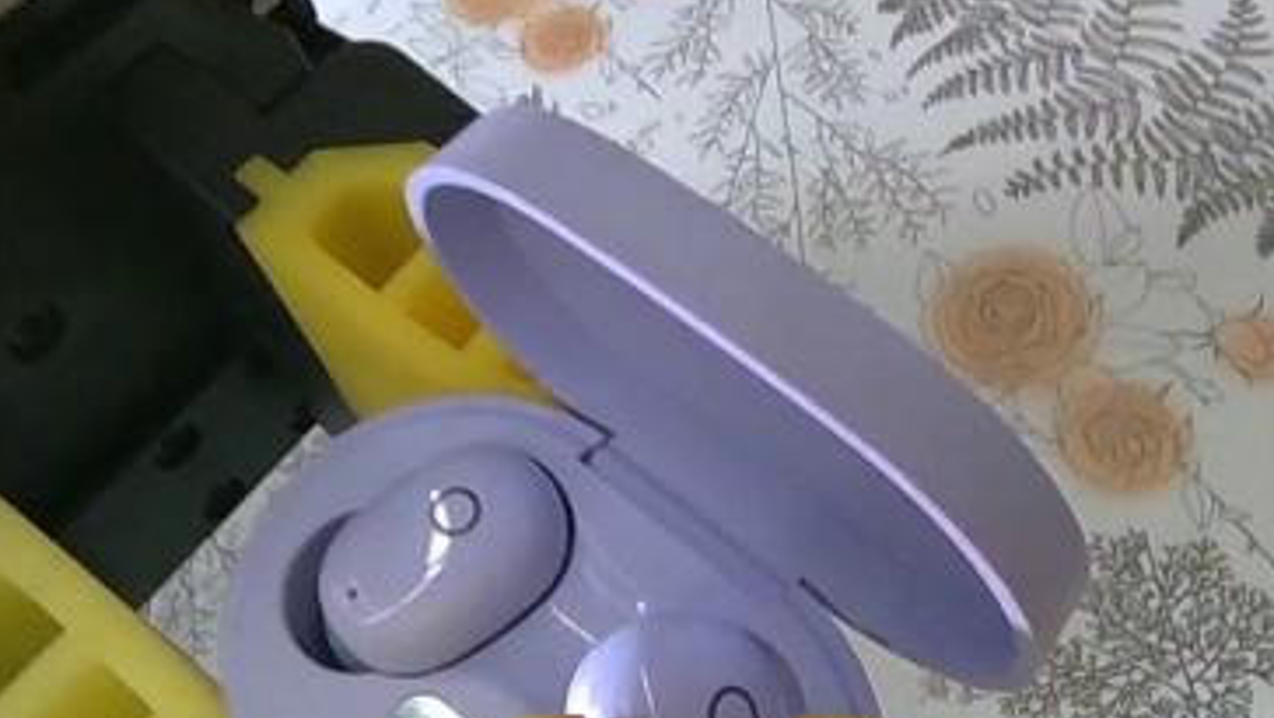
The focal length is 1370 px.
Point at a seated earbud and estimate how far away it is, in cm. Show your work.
Pixel: (435, 565)
Edges: (330, 638), (558, 486)
Apparent span = sqrt((558 - 330)^2 + (638 - 486)^2) = 274 px
Physical span ≈ 2.2 cm
Distance = focal length * physical span / apparent span = 1370 * 2.2 / 274 = 11.0 cm
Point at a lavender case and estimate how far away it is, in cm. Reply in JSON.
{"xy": [761, 457], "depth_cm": 11.6}
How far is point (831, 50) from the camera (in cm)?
40.5
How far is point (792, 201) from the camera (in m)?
0.378
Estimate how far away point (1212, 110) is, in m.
0.359
